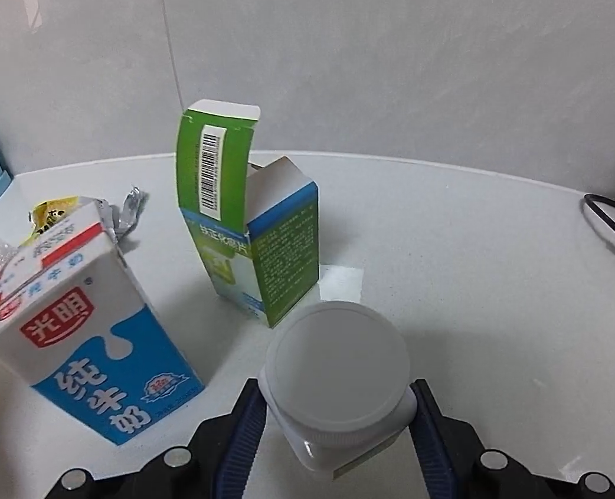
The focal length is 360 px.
Would you say the white lidded cup at pixel (340, 367) lies more than 20cm from where the camera is? Write 1 for yes and 0 for no. 0
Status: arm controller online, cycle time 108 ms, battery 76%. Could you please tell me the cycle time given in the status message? The cycle time is 108 ms.
Distance of the spot at pixel (102, 306) from the lens? Answer in centimetres. Looks like 11.5cm.
Say the depth of the opened green-and-blue box at pixel (254, 235). Answer in centimetres. That's 15.8cm.
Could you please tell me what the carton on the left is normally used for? It is normally used for holding milk.
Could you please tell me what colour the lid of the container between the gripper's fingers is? The lid is white.
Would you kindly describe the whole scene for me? A black gripper is around a white lidded container on a pale surface. Behind it stands an open green and blue box, and to the left is a blue and white milk carton with a crumpled wrapper behind it. A grey wall runs along the back.
Please report the distance between the lens and the blue-and-white milk carton at pixel (95, 341). Answer in centimetres. It's about 12.0cm away.
